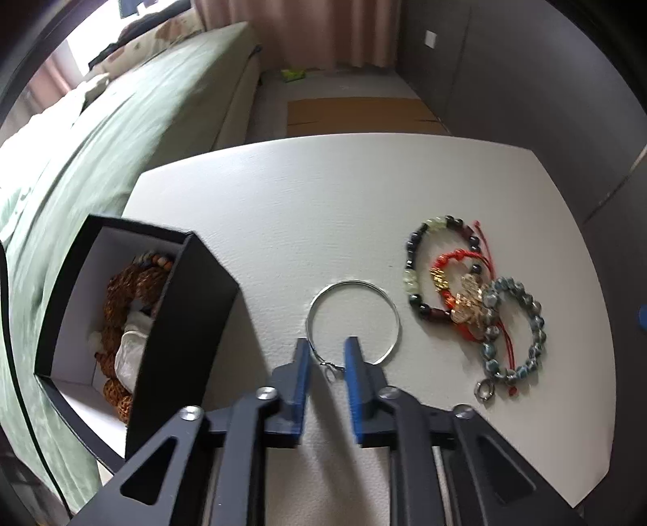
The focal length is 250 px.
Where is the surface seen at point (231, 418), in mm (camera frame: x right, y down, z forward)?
(-27, 40, 60)

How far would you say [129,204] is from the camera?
0.18m

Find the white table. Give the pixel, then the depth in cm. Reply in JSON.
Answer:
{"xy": [324, 202], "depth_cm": 16.0}

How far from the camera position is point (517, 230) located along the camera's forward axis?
0.15m

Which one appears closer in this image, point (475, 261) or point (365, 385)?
point (365, 385)

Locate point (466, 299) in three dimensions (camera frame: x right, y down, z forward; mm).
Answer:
(76, 10, 120)

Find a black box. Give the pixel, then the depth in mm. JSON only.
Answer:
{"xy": [177, 324], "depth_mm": 88}

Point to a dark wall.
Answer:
[546, 81]

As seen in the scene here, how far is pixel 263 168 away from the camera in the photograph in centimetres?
17.6

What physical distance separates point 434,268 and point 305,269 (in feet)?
0.25

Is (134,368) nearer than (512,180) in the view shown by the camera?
Yes

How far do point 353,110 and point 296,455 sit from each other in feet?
3.80

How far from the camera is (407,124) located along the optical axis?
851 millimetres

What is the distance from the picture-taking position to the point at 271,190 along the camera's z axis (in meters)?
0.17

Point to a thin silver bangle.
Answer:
[356,316]

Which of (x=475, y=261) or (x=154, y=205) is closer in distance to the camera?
(x=475, y=261)

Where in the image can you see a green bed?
[100, 142]

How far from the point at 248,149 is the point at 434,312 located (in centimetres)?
19.1

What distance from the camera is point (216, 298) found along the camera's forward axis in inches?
4.58

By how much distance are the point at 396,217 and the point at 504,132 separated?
2.407 feet

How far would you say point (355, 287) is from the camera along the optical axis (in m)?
0.14

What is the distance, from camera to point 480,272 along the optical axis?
132 mm
